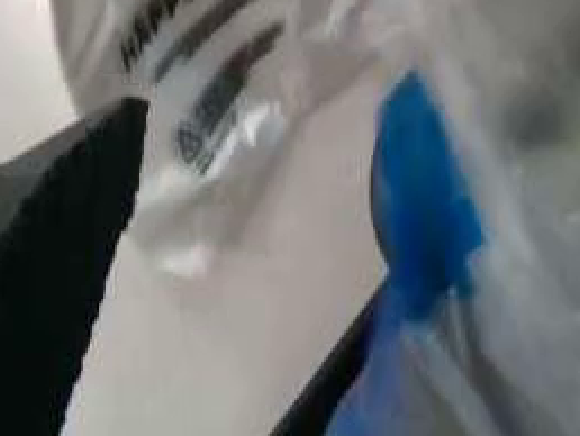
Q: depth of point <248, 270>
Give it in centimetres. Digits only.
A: 56.0
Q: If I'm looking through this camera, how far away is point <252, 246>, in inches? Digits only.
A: 22.0
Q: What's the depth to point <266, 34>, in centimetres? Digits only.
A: 51.3
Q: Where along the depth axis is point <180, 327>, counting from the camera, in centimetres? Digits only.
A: 54.3
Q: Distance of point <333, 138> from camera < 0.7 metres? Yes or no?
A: yes
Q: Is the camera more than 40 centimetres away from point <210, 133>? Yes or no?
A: yes
